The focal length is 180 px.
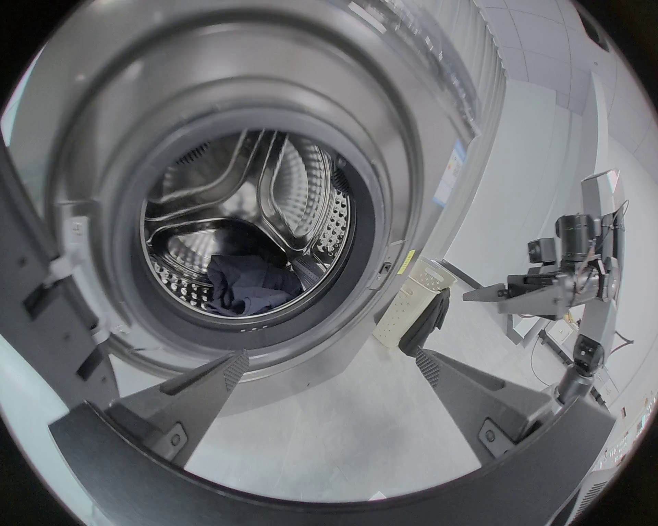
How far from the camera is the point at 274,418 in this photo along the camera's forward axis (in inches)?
15.18

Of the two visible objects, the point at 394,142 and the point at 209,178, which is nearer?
the point at 394,142

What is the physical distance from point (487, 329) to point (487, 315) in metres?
0.327

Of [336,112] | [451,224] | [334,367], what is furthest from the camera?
[451,224]

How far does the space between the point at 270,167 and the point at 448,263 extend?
2.466 meters

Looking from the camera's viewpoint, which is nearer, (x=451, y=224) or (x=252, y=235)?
(x=252, y=235)

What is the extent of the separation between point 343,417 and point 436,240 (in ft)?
6.375

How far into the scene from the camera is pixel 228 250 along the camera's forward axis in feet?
1.386

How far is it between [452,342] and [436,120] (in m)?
1.154

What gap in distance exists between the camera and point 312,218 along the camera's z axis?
0.525 metres

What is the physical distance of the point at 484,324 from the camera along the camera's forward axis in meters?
1.181

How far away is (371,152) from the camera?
0.164 m

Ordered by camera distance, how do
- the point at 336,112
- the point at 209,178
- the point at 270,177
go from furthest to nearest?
the point at 270,177 > the point at 209,178 > the point at 336,112

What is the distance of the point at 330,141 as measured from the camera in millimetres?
133

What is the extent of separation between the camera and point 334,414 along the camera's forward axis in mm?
441

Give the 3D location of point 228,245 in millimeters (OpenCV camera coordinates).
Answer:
(-257, -44, 419)

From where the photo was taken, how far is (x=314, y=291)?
1.128 ft

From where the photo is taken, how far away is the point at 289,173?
1.329 feet

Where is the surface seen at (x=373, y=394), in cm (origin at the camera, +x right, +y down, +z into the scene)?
(15.9, 46.9, 52.9)

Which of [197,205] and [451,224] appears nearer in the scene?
[197,205]

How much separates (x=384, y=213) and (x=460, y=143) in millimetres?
200

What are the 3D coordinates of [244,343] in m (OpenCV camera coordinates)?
(-0.133, 0.128, 0.248)

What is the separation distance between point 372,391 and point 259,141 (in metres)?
0.810
